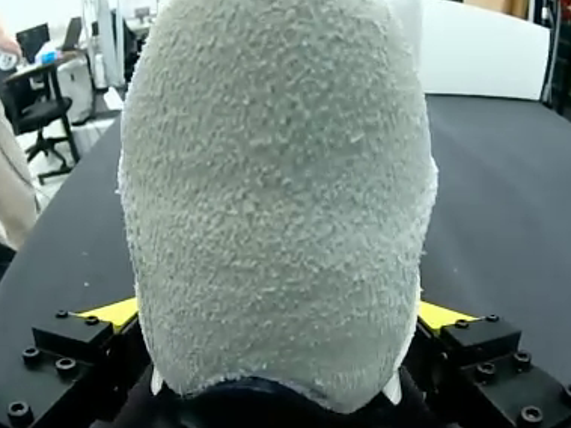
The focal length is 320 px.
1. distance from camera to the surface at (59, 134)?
About 191.8 centimeters.
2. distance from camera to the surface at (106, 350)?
About 6.6 centimeters.
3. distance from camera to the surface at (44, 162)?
About 182.3 centimeters.
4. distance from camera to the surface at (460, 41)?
About 35.5 centimeters.
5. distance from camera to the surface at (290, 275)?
About 5.3 centimeters.
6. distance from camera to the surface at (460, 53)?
About 36.7 centimeters.
